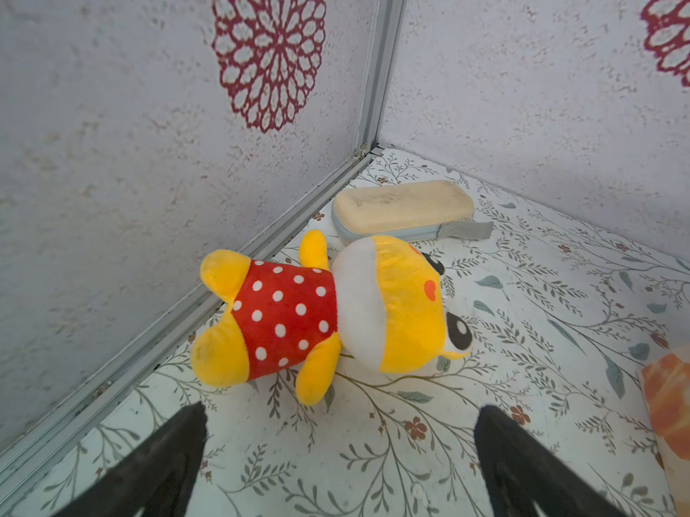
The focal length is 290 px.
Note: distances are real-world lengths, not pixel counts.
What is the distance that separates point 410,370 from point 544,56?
0.44 meters

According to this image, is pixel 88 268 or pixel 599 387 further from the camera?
pixel 599 387

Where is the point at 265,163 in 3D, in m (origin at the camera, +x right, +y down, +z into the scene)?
(-0.099, -0.109, 0.352)

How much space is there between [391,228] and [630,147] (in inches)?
14.57

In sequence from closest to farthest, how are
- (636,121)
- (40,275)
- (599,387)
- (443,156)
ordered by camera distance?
1. (40,275)
2. (599,387)
3. (636,121)
4. (443,156)

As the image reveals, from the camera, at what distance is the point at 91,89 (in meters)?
0.18

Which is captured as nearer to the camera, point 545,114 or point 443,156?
point 545,114

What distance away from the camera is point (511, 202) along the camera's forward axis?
44.8 cm

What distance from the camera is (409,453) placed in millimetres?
213

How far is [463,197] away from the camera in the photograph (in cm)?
35.9

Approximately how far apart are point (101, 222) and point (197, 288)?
123mm

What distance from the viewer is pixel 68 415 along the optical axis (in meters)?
0.22

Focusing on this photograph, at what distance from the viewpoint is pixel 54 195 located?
0.599 ft

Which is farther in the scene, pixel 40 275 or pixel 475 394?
pixel 475 394

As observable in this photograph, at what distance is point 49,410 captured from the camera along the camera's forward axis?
226 mm

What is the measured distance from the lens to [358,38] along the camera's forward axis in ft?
1.38

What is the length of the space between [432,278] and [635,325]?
0.884ft

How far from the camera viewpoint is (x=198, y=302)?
1.002ft

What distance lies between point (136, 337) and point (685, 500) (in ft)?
1.50

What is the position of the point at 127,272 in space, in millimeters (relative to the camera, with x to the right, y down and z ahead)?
(-189, 11, 249)

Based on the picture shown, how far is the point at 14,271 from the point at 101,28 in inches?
6.00

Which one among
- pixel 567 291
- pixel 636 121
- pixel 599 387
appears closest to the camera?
pixel 599 387

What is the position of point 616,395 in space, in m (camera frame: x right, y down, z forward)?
(0.240, 0.113, 0.263)
